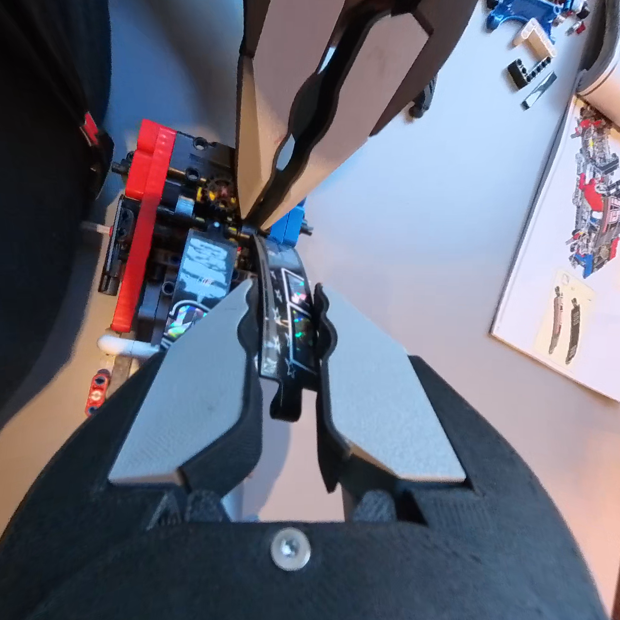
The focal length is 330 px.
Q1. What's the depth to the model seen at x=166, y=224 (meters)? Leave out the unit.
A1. 0.161

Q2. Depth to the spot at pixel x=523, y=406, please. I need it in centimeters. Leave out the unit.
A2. 31.3

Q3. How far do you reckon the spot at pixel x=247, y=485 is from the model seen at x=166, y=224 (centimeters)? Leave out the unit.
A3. 17.4

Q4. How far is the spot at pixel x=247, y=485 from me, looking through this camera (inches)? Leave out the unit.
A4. 8.6

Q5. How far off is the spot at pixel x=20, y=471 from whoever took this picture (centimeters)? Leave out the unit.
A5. 17.2

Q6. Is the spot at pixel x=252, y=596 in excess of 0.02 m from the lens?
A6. Yep.

